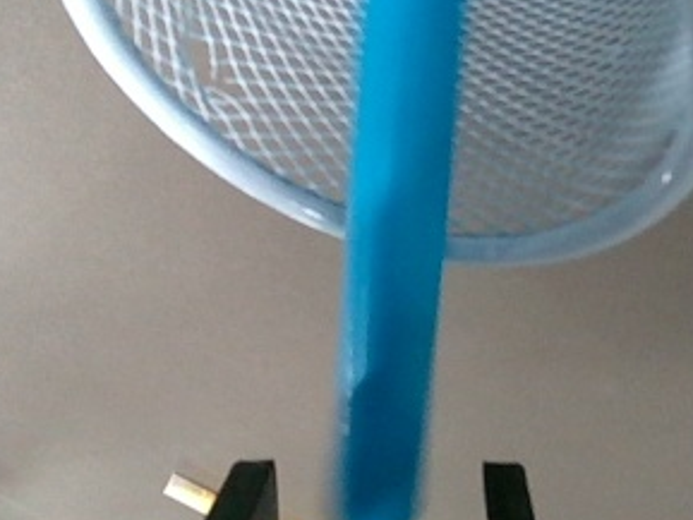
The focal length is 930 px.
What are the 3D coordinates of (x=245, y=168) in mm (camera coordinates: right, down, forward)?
(-15, -14, 144)

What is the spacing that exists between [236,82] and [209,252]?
25.6cm

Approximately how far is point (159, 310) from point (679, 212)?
275 mm

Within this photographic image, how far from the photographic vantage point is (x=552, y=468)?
1.452 feet

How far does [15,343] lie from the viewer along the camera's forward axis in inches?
23.22

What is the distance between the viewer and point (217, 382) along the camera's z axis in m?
0.512

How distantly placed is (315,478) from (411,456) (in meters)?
0.475

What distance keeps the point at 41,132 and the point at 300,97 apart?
0.243m

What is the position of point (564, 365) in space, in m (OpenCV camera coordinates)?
(0.085, 0.041, 0.360)

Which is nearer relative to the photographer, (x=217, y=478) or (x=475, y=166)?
(x=475, y=166)

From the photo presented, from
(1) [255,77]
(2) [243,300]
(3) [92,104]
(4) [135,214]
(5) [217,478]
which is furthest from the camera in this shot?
(5) [217,478]

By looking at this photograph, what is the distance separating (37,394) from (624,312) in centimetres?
46.7

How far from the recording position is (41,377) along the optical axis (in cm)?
62.4

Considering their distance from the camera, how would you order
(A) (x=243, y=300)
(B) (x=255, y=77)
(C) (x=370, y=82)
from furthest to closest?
(A) (x=243, y=300)
(B) (x=255, y=77)
(C) (x=370, y=82)

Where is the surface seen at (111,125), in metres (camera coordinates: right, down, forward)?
(-0.085, -0.049, 0.344)

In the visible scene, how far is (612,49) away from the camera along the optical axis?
0.151 m

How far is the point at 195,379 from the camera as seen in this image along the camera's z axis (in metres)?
0.521

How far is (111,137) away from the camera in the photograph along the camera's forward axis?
35.0 cm

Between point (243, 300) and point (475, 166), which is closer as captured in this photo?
point (475, 166)

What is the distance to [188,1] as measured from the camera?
136 mm

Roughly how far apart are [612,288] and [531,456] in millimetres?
157

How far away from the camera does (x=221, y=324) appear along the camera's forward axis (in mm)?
448

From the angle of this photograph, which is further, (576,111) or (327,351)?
(327,351)
